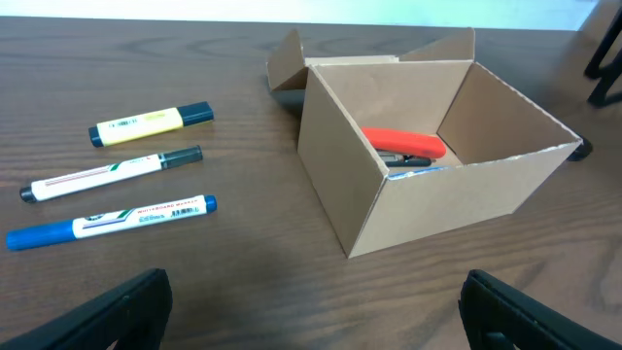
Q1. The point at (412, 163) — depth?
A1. 13.3 inches.

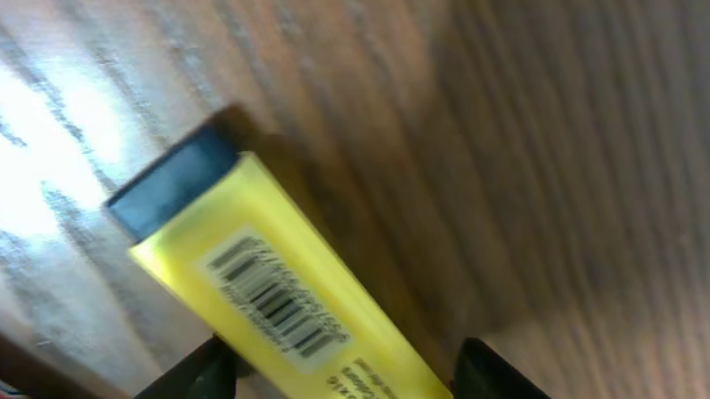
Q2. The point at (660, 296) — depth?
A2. 4.5 inches.

